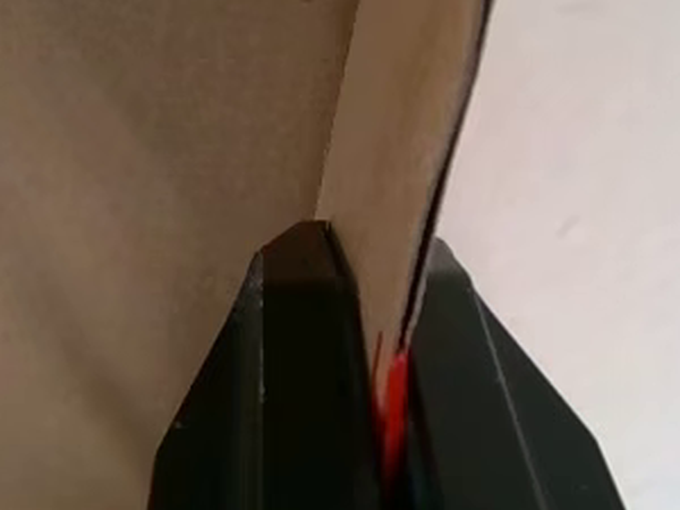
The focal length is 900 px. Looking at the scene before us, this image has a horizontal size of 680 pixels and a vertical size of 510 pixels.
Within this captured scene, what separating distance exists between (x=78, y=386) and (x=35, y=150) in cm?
3.3

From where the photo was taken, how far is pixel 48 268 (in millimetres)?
114

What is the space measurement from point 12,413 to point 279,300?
0.215 feet

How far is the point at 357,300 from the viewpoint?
0.253 feet

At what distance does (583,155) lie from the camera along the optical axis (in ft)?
0.541

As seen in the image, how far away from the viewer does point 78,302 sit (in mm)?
116

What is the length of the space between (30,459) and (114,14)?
63 millimetres

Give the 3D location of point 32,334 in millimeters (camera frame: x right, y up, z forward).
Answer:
(-40, -10, 118)

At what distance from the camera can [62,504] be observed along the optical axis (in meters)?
0.129

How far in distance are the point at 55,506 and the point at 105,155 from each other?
5.3 cm

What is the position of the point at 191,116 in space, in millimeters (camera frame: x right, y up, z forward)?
(-18, 17, 108)

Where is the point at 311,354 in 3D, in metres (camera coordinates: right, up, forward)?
(-0.002, -0.007, 0.070)

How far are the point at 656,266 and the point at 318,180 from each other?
8.7 centimetres

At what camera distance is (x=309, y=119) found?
0.109 m

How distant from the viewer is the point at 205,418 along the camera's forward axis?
0.067 m

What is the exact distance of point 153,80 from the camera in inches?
4.19

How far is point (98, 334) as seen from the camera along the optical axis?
4.67 inches
